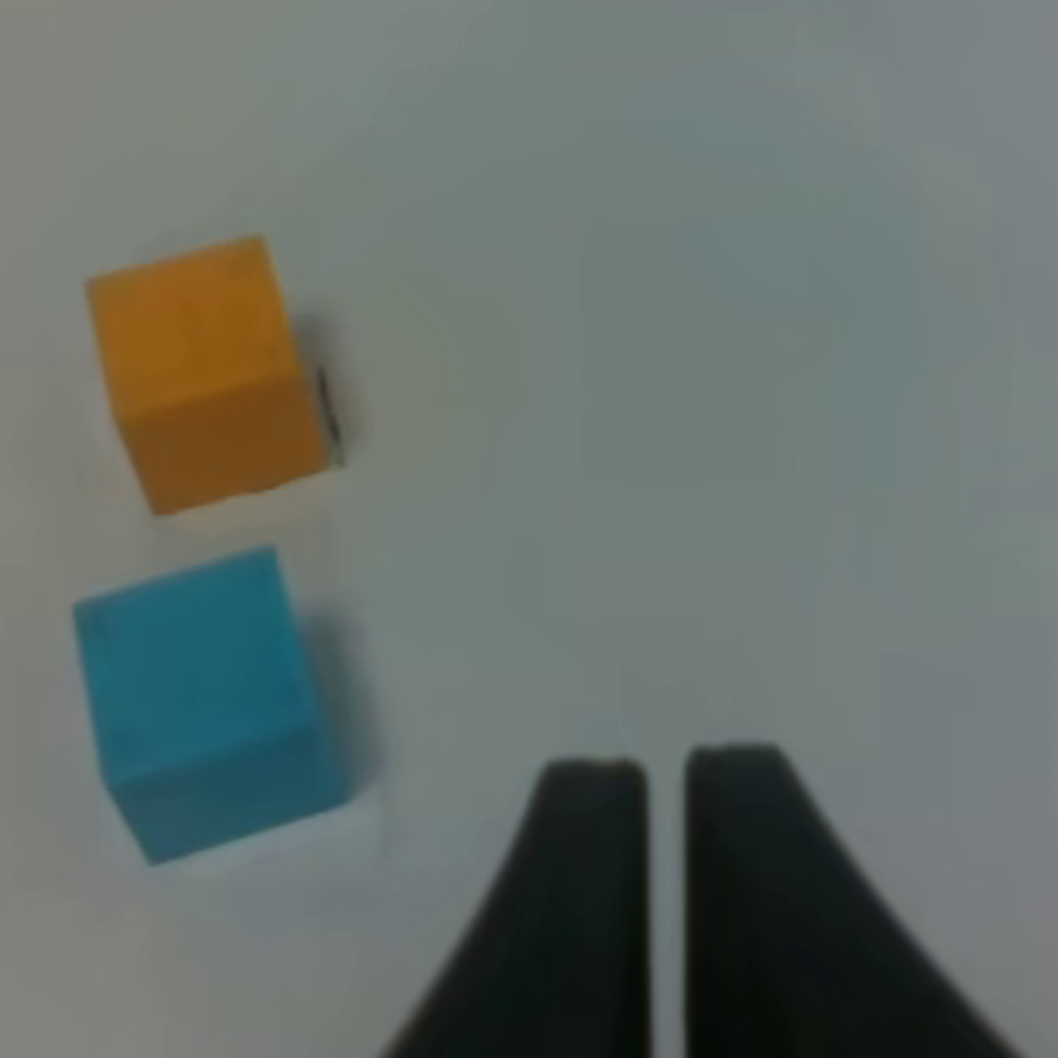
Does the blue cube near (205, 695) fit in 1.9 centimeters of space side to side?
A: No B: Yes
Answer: A
